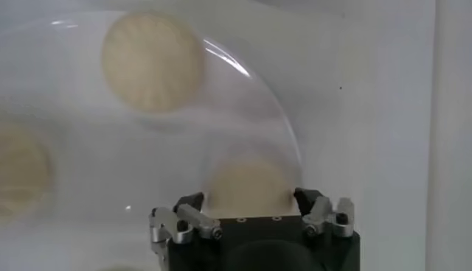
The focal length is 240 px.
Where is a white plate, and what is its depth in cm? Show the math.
Position in the image: (135, 159)
Opposite edges: (41, 141), (294, 141)
Apparent span = 294 - 41 = 253 px
Real span ≈ 22.6 cm
Depth = focal length * real span / apparent span = 240 * 22.6 / 253 = 21.4 cm
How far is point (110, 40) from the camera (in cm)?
20.0
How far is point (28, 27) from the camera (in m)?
0.20
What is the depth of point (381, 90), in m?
0.31
